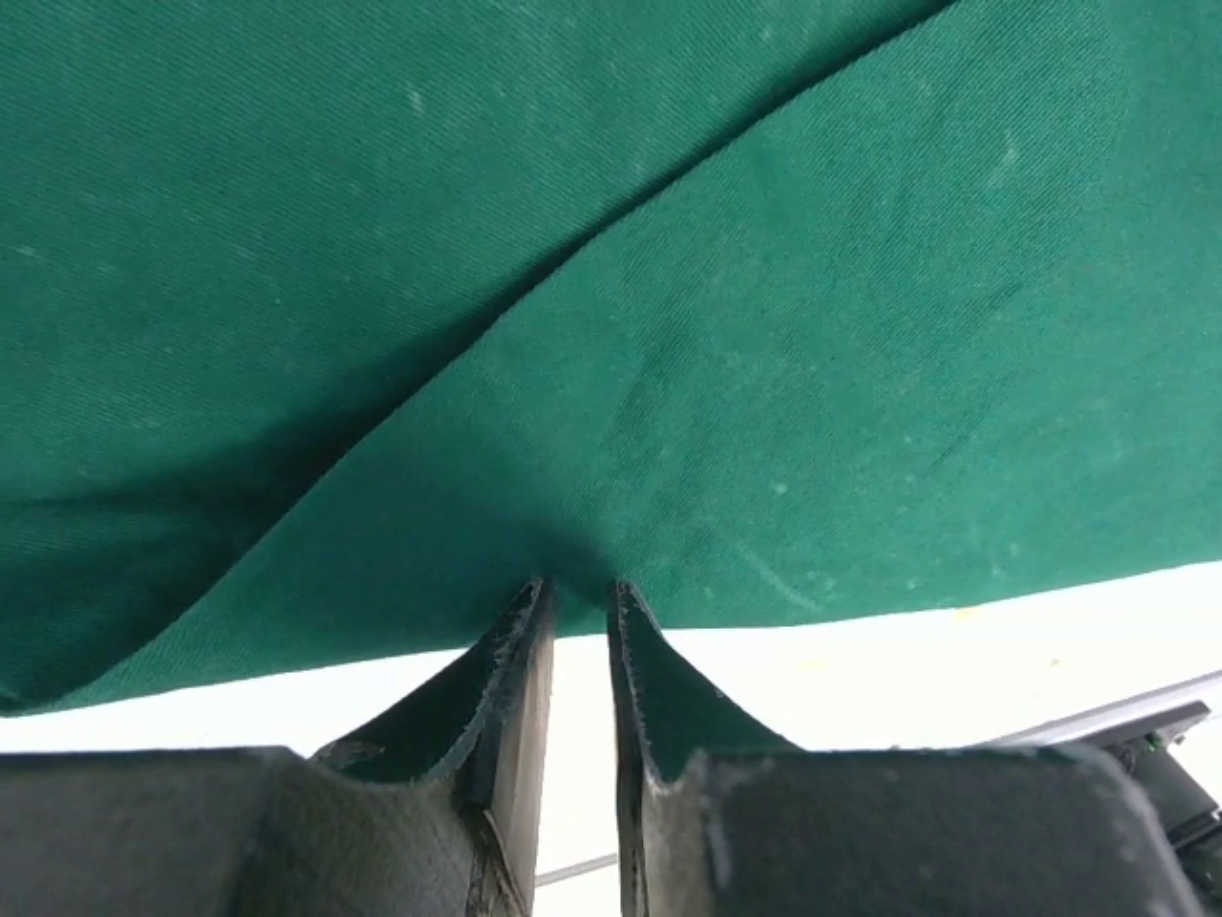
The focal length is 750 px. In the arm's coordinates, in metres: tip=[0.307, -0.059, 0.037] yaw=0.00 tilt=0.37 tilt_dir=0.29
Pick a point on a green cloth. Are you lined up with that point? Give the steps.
Green cloth: at (854, 339)
Going straight down, the gripper lands at: (582, 587)
Offset right in the picture ≈ 0.052 m
Offset up in the picture ≈ 0.047 m
Picture right, in the arm's axes = (cos(yaw), sin(yaw)) = (cos(0.00), sin(0.00)) = (1.000, 0.000)
Picture up, in the arm's axes = (-sin(yaw), cos(yaw)) = (0.000, 1.000)
Move = offset right × picture right + offset up × picture up = 0.052 × (1.000, 0.000) + 0.047 × (0.000, 1.000) = (0.052, 0.047) m
Target = tip + move = (0.307, -0.059) + (0.052, 0.047) = (0.359, -0.012) m
Distance to move = √(0.052² + 0.047²) = 0.070 m
Lined up (within 0.02 m)? 0.070 ≥ 0.02, so no
